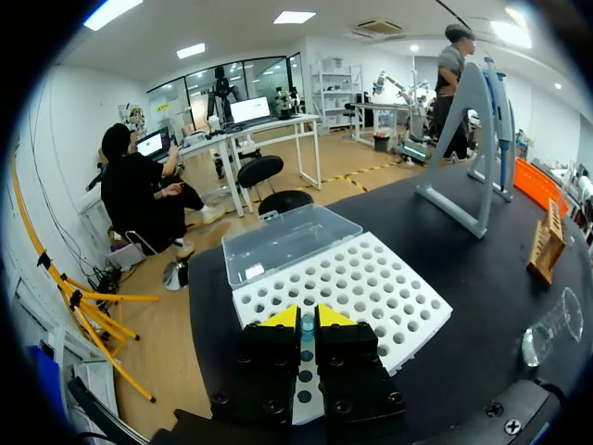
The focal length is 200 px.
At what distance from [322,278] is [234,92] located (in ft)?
9.847

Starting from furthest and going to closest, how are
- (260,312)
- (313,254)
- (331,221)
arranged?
(331,221)
(313,254)
(260,312)

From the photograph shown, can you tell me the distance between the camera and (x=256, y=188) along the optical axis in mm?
2161

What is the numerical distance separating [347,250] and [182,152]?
4.821 feet

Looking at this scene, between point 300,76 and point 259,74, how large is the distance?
112.6 centimetres

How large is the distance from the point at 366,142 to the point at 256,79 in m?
3.656

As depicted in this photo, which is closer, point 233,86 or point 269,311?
point 269,311

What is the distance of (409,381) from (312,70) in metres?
5.029

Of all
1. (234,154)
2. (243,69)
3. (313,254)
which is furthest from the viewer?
(243,69)

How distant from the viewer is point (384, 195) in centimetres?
34.6

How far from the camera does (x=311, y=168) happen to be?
2437mm

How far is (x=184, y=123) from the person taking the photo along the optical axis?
388.3 cm

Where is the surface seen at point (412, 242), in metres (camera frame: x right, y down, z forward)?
(0.149, 0.014, 0.247)

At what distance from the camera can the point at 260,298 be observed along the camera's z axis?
0.129m

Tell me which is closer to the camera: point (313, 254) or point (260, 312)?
point (260, 312)

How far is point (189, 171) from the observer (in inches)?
124.87

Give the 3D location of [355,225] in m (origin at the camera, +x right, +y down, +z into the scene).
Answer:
(0.050, -0.006, 0.195)

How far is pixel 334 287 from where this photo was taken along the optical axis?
133 millimetres

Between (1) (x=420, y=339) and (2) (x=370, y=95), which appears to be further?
(2) (x=370, y=95)

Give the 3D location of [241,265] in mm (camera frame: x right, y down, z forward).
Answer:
(-75, 39, 219)

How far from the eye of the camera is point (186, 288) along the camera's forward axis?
1.159 meters

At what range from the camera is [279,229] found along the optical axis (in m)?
0.245

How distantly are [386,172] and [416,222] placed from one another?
7.162 feet
